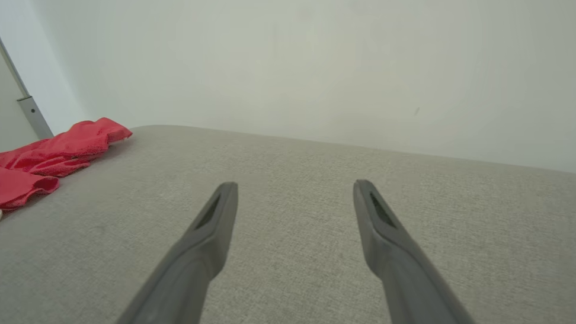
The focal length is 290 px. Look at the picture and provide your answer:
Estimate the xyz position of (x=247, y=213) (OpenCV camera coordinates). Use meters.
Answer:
(-0.037, 0.047, 0.267)

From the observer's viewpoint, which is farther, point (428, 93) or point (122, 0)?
point (122, 0)

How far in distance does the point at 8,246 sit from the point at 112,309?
0.177 metres

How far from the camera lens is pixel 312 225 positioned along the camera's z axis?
9.51 inches

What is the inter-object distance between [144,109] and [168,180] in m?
0.626

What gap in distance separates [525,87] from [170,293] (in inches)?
19.89

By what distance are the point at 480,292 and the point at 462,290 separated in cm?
1.0

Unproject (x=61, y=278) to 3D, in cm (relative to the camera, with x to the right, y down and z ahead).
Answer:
(-17.9, 9.2, 23.4)

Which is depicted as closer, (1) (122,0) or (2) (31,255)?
(2) (31,255)

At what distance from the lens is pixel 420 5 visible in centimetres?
41.1

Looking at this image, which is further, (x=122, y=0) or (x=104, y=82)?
(x=104, y=82)

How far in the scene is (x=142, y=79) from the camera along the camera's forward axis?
2.665ft

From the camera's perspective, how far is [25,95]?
97.1 cm

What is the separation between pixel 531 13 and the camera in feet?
1.145

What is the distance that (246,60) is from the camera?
613mm

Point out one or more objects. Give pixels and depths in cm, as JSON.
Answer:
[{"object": "garment", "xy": [27, 168], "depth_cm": 40.0}]

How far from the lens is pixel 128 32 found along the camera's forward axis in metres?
0.753

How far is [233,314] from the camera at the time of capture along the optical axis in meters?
0.184
